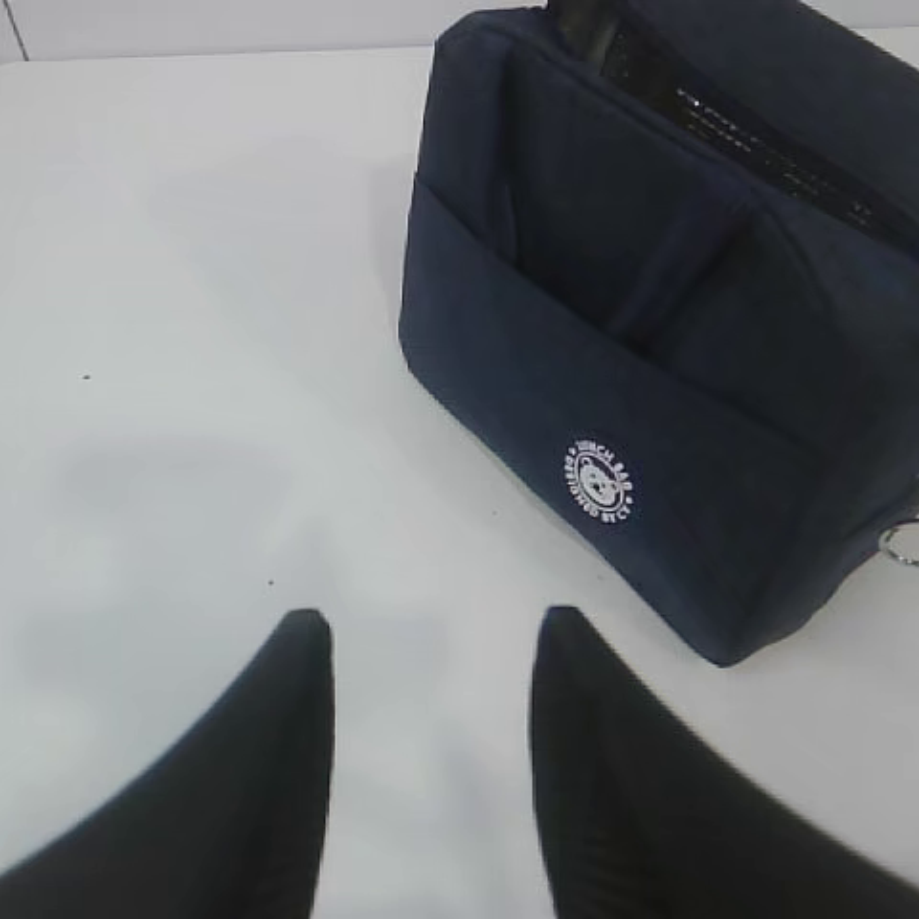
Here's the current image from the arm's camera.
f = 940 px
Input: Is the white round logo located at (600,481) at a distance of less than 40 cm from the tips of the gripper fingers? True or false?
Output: True
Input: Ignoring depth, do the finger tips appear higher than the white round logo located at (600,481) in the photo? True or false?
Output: False
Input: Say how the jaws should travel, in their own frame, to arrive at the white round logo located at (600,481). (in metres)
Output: Right 0.068 m, down 0.077 m, forward 0.232 m
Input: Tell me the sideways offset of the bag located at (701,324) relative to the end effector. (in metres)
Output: Right 0.089 m
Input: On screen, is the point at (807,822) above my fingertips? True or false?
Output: False
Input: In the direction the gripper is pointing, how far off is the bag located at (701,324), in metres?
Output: Approximately 0.196 m
